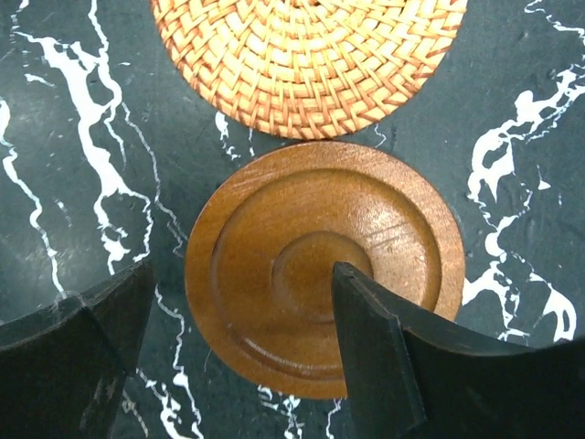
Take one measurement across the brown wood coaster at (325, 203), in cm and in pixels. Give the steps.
Actual size ≈ 10.7 cm
Opposite edges: (208, 342), (429, 185)
Size in pixels = √((429 − 208)² + (342 − 185)²) = 271 px
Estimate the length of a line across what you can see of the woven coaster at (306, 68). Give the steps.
Actual size ≈ 8.9 cm
Opposite edges: (179, 69), (434, 69)
Size in pixels = 434 − 179 = 255 px
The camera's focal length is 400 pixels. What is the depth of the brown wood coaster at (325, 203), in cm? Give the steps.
Depth = focal length × actual size ÷ size in pixels = 400 × 10.7 ÷ 271 = 15.8 cm
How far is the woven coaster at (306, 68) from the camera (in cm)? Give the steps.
Depth = focal length × actual size ÷ size in pixels = 400 × 8.9 ÷ 255 = 14.0 cm
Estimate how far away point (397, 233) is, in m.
0.151
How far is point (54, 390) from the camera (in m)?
0.077
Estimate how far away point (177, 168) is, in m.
0.158
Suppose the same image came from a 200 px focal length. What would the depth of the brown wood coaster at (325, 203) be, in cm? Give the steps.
Depth = focal length × actual size ÷ size in pixels = 200 × 10.7 ÷ 271 = 7.9 cm
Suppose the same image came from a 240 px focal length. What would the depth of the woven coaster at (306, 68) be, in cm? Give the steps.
Depth = focal length × actual size ÷ size in pixels = 240 × 8.9 ÷ 255 = 8.4 cm
